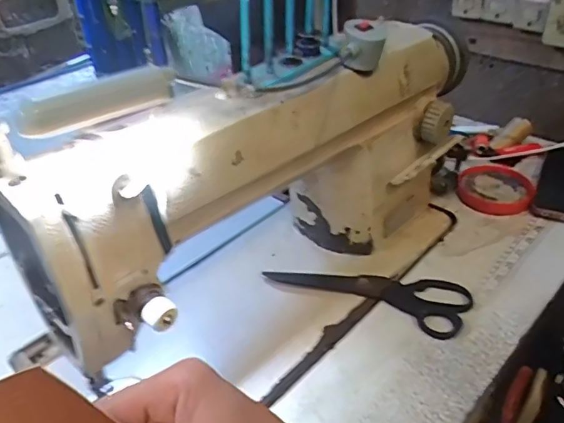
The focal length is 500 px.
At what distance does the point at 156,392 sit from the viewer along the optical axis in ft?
0.724

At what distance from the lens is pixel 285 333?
1.507 feet

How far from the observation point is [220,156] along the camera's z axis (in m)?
0.328

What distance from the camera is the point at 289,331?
1.509 ft

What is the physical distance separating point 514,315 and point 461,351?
0.067m

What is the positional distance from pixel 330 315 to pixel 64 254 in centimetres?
26.5

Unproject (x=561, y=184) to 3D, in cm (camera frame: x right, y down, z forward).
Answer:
(35.7, -3.4, 63.9)

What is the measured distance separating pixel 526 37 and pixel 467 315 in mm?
470

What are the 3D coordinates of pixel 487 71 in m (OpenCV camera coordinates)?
(0.327, -0.223, 0.795)

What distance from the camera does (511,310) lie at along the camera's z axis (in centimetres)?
45.8

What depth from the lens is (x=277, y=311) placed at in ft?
1.558

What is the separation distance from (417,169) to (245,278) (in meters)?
0.203

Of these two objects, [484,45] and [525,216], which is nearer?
[525,216]

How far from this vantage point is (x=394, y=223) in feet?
1.778

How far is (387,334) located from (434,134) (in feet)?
0.668

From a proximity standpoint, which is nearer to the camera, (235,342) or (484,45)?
(235,342)

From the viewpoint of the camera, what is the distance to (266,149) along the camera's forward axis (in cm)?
36.0

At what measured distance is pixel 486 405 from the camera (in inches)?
15.39

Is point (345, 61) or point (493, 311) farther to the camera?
point (493, 311)

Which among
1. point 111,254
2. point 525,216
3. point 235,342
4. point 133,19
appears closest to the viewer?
point 111,254

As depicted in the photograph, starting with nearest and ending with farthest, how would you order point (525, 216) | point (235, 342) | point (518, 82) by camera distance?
point (235, 342) → point (525, 216) → point (518, 82)

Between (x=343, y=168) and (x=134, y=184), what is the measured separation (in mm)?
226

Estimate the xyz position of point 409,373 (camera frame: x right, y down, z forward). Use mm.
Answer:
(105, 133, 410)
